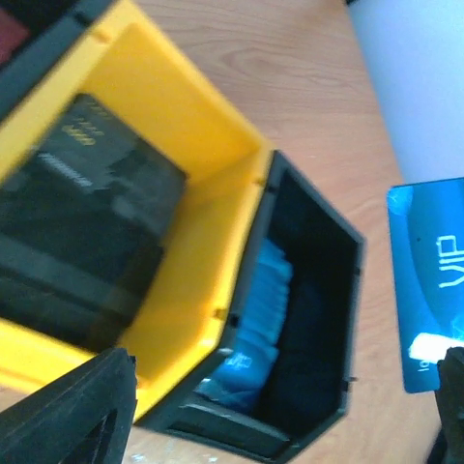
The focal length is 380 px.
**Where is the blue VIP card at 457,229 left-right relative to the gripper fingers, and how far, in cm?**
right: 7.0 cm

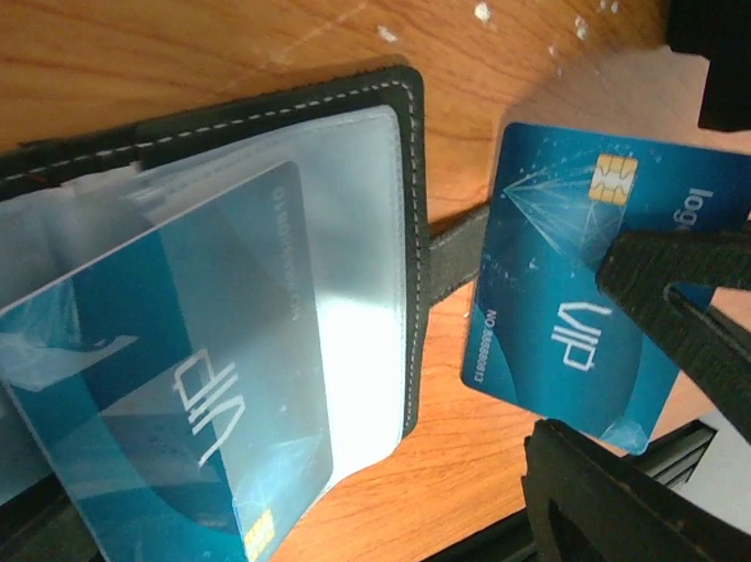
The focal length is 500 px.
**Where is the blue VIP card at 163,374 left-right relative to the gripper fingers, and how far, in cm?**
left: 2.7 cm

